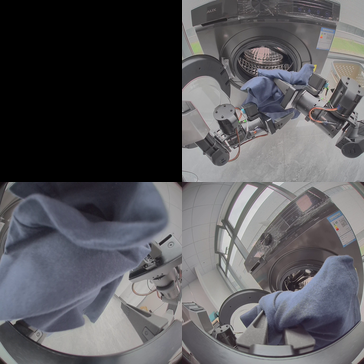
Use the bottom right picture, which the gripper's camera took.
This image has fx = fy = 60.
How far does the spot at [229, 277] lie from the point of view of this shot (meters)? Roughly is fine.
3.10 meters
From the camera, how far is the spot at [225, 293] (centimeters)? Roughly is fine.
282 centimeters
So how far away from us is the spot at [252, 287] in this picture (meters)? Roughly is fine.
2.14 meters
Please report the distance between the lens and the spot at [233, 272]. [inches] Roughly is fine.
94 inches
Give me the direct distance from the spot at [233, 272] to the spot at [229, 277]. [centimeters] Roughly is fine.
106 centimeters
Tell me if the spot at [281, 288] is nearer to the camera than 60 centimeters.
yes
